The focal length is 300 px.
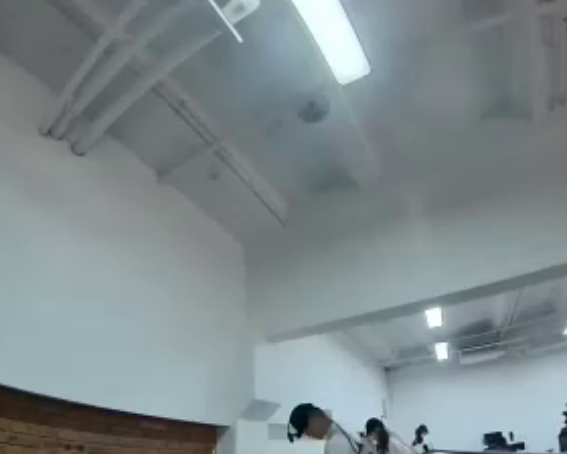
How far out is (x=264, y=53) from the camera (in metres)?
1.89

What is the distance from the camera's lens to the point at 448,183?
7.548 ft

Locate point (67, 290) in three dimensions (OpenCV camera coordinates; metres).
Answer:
(-1.101, 0.272, 1.330)

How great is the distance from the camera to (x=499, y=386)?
5343mm

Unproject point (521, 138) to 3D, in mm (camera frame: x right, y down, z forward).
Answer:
(1874, -802, 2186)

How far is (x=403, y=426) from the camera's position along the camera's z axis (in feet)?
18.82

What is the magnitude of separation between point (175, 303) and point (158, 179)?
961 millimetres

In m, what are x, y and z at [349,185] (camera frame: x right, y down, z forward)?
(0.579, -0.377, 2.759)

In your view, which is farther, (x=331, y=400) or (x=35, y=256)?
(x=331, y=400)

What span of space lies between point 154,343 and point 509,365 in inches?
289.51

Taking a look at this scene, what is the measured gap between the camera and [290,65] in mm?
1952

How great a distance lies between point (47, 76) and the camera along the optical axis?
1.60 m

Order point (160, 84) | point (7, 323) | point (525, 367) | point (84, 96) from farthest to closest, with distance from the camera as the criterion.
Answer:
point (525, 367) > point (160, 84) > point (84, 96) > point (7, 323)

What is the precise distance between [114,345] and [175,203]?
1.23m

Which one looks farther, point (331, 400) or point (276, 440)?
point (331, 400)

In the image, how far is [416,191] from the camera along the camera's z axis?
240.8 centimetres

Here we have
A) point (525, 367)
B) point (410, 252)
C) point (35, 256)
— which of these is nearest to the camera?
point (35, 256)

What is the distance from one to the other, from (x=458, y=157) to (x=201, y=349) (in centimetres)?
250.8

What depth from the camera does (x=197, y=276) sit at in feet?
7.45

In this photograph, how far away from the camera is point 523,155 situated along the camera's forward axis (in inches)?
82.91

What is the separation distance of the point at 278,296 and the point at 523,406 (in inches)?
255.04

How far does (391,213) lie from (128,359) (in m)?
2.13

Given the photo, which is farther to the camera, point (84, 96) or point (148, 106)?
point (148, 106)
